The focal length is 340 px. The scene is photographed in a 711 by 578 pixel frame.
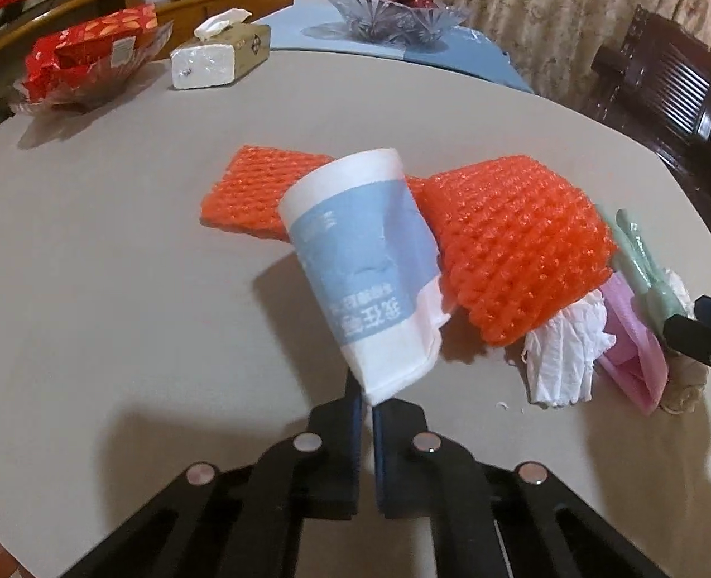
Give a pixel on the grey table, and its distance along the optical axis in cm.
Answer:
[83, 289], 15.7 cm

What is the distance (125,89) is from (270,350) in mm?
455

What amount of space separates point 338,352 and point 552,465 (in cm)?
11.3

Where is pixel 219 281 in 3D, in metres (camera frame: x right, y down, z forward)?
(-0.071, -0.004, 0.168)

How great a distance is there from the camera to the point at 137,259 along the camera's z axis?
0.172m

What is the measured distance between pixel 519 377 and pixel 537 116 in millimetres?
362

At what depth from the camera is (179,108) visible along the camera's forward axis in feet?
0.959

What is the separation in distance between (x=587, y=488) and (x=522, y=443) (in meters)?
0.045

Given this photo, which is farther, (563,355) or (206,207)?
(206,207)

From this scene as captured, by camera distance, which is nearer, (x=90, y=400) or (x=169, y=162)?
(x=90, y=400)

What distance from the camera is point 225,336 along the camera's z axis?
0.493 ft

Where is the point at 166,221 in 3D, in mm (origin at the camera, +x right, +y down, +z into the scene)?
(-120, -43, 192)

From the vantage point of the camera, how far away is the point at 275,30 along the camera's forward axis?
20.12 inches

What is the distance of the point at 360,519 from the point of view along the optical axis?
0.109m

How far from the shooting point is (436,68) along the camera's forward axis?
16.11 inches

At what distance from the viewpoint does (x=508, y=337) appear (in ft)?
0.388

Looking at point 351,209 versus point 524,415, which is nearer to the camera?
point 351,209

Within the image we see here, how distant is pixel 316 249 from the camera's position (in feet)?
0.346
